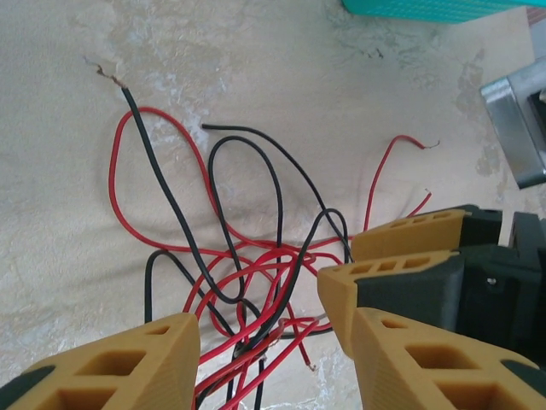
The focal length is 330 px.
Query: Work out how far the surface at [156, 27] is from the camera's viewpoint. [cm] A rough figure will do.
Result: 22 cm.
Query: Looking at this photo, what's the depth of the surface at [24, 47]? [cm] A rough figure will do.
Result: 18 cm.
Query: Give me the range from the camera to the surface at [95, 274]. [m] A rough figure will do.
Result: 0.19 m.
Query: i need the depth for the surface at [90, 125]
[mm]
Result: 198 mm.
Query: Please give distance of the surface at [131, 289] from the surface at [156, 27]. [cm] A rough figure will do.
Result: 17 cm.
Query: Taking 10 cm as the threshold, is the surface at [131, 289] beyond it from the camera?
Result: Yes.
